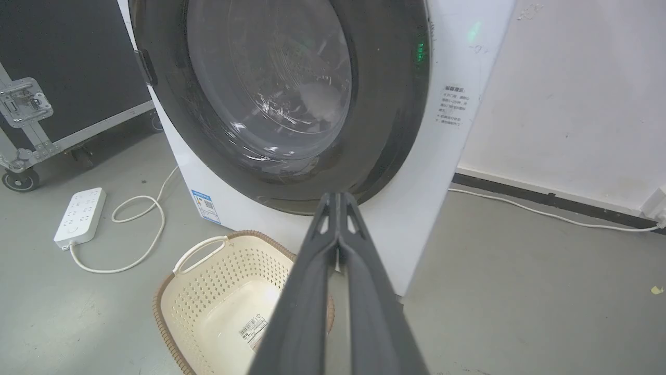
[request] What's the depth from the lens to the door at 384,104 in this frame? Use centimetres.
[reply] 29.7
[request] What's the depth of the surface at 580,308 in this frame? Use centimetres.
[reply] 58.0
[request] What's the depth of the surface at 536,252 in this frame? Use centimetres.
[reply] 71.1
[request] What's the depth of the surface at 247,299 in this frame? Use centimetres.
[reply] 59.6
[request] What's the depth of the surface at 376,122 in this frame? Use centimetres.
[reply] 31.4
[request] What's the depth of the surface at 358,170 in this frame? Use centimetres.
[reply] 36.4
